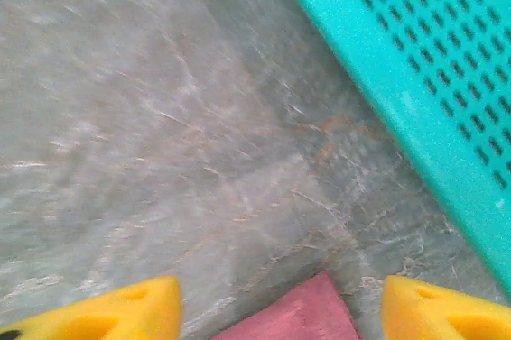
Q1. The maroon cloth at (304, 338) — how much sideways and how much up or down to line up? Roughly is fine. Use a full sentence.
A1. Relative to where the gripper currently aims, the maroon cloth lies 11 mm to the right and 82 mm down.

Q2. What is the depth value of the maroon cloth? Roughly is fine. Use a full sentence.
A2. The distance between the lens and the maroon cloth is 173 mm.

